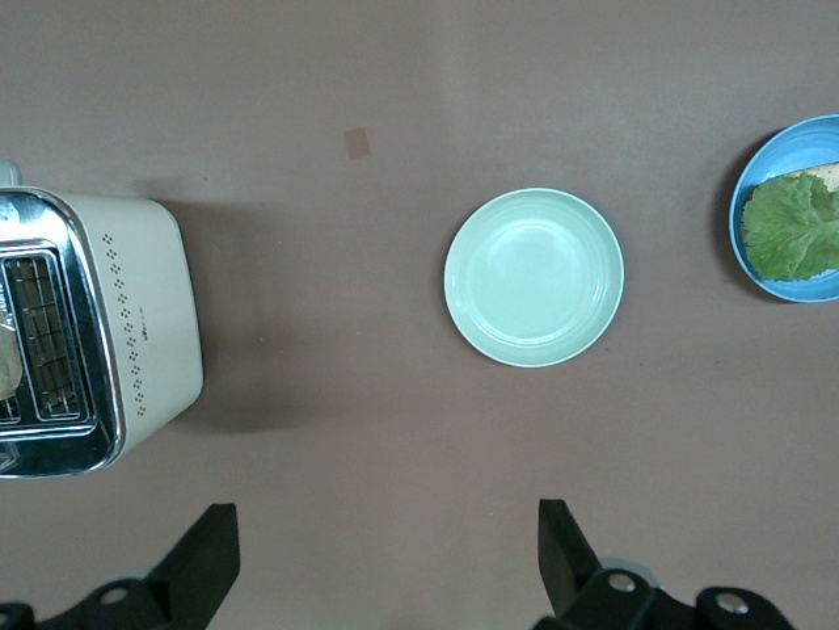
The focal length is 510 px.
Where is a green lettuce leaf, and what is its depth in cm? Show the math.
Location: (791, 213)
Opposite edges: (790, 176), (790, 278)
Size in pixels = 278 − 176 = 102 px
Physical size ≈ 10.9 cm
Depth = focal length × physical size / size in pixels = 510 × 10.9 / 102 = 54.5 cm
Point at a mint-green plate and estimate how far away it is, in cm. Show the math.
Location: (534, 263)
Opposite edges: (445, 278), (623, 278)
Size in pixels = 623 − 445 = 178 px
Physical size ≈ 19.9 cm
Depth = focal length × physical size / size in pixels = 510 × 19.9 / 178 = 57.0 cm
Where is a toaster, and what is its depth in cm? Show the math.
Location: (97, 305)
Opposite edges: (101, 196), (101, 467)
Size in pixels = 467 − 196 = 271 px
Physical size ≈ 24.3 cm
Depth = focal length × physical size / size in pixels = 510 × 24.3 / 271 = 45.7 cm
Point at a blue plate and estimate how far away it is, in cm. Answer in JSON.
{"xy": [805, 145], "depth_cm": 54.9}
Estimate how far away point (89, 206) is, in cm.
43.1
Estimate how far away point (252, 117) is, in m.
0.557
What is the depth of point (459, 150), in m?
0.560
